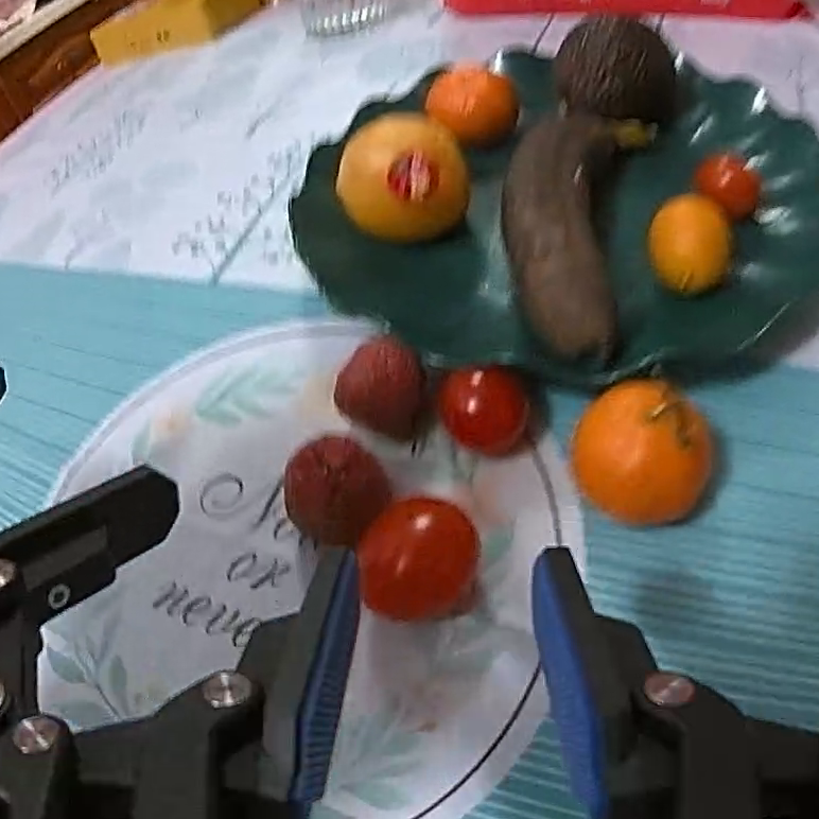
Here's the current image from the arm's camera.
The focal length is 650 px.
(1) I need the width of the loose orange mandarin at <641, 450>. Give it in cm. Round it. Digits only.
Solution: 4
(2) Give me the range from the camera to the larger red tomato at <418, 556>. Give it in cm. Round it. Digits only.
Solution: 16
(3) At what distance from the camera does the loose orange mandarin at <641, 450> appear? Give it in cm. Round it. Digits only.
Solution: 16
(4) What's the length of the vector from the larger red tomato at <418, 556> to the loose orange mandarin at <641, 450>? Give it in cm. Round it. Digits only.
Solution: 6
